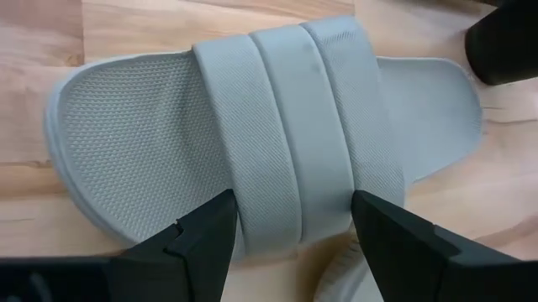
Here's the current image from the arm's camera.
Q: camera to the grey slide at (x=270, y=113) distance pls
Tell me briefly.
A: Estimated at 11 centimeters.
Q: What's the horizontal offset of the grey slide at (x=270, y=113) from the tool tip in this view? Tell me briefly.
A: Around 1 centimeter to the left.
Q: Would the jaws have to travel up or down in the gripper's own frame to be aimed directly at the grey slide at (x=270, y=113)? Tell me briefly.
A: It's up in the gripper's frame.
